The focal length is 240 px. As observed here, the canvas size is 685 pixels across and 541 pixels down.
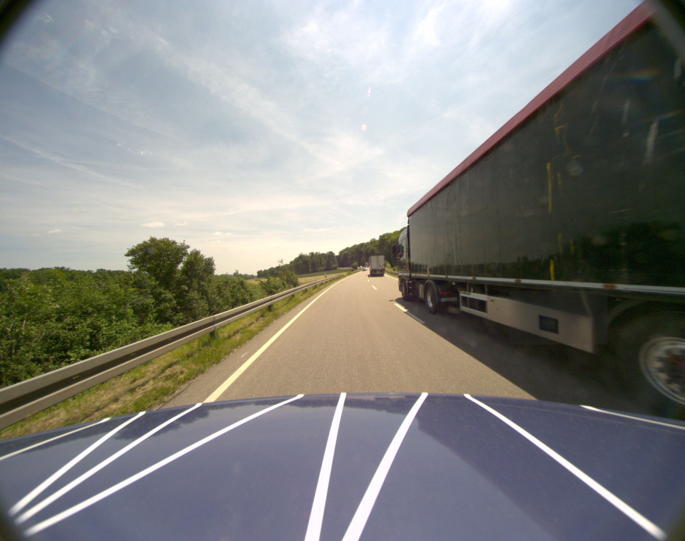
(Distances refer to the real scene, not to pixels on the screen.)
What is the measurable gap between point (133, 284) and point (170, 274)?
2.15 m

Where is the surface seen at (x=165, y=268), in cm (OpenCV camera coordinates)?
(-802, -21, 1078)

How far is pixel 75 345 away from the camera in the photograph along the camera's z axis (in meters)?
6.64

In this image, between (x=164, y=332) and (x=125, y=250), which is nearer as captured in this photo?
(x=164, y=332)

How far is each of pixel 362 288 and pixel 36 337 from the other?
17.3m

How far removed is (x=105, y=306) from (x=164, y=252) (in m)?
3.64

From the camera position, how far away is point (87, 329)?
7.19 metres

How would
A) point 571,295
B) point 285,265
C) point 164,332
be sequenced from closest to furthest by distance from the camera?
point 571,295
point 164,332
point 285,265

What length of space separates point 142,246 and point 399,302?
1306 centimetres

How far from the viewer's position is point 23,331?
550cm

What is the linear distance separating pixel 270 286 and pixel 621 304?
2370 cm

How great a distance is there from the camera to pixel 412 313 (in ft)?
29.3

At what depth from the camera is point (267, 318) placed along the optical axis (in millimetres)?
8240

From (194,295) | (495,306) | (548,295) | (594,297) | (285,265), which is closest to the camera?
(594,297)

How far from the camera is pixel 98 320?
7760 millimetres

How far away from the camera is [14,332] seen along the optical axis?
17.4 feet

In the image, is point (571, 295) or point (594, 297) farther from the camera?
point (571, 295)

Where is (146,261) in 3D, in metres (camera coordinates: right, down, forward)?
(-8.22, -0.47, 10.03)

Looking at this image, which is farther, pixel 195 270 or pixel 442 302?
pixel 195 270

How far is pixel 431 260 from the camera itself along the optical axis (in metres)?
7.54

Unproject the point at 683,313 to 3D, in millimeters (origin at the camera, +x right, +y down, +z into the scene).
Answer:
(2827, 337, 2002)

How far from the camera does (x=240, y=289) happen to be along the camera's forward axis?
16232mm

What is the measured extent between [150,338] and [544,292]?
404 inches
